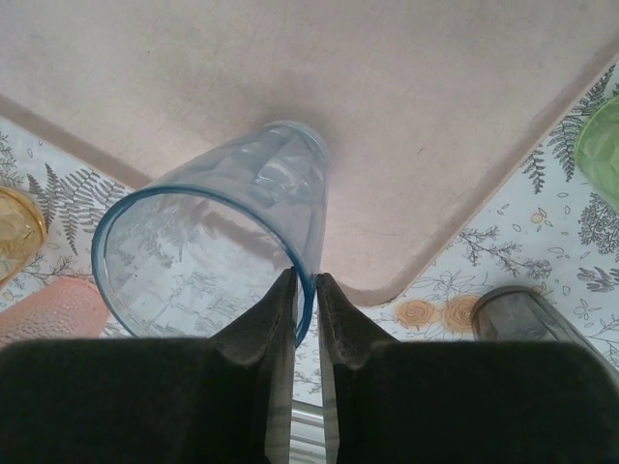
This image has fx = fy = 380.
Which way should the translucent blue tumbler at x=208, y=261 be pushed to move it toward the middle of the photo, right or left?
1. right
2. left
1
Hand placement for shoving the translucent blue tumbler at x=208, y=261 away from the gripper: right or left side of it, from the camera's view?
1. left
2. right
2
